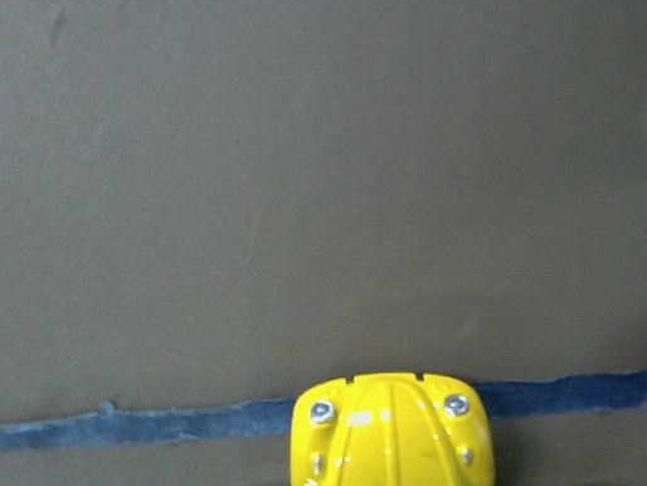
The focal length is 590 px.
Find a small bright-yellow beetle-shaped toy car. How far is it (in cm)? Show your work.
Location: (385, 435)
Edges: (292, 435), (489, 435)
Span in pixels = 489 - 292 = 197 px
Physical span ~ 4.6 cm
Distance from the camera = focal length * physical span / span in pixels = 590 * 4.6 / 197 = 13.8 cm
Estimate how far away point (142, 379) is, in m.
0.16
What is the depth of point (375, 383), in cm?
14.3
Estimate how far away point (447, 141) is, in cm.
15.3
